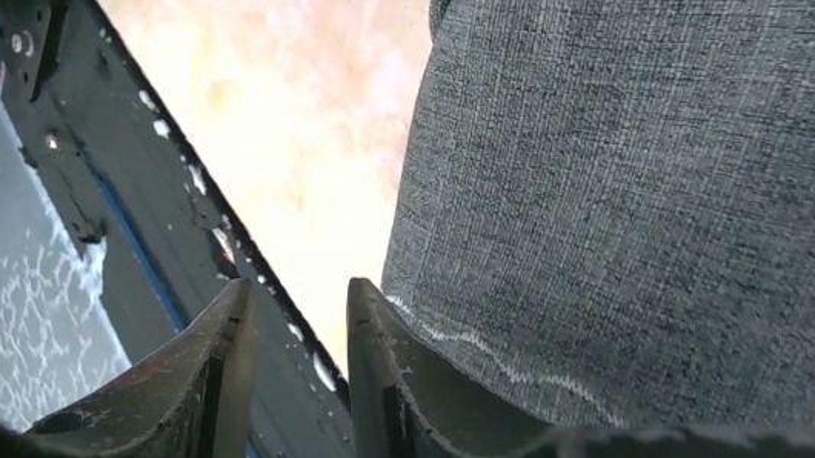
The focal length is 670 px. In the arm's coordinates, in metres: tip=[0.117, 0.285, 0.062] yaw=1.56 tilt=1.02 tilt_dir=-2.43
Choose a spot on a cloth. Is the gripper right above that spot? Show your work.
Cloth: at (666, 134)
Going straight down, the gripper lands at: (444, 251)
Offset right in the picture ≈ 0.064 m
Offset up in the picture ≈ 0.038 m
Picture right, in the arm's axes = (cos(yaw), sin(yaw)) = (cos(1.56), sin(1.56)) = (0.011, 1.000)
Picture up, in the arm's axes = (-sin(yaw), cos(yaw)) = (-1.000, 0.011)
Move = offset right * picture right + offset up * picture up = 0.064 * (0.011, 1.000) + 0.038 * (-1.000, 0.011) = (-0.037, 0.064) m
Goal = tip + move = (0.117, 0.285) + (-0.037, 0.064) = (0.080, 0.349) m
Distance to move = sqrt((-0.037)^2 + 0.064^2) = 0.074 m
Lined up (within 0.02 m)? 0.074 >= 0.02, so no
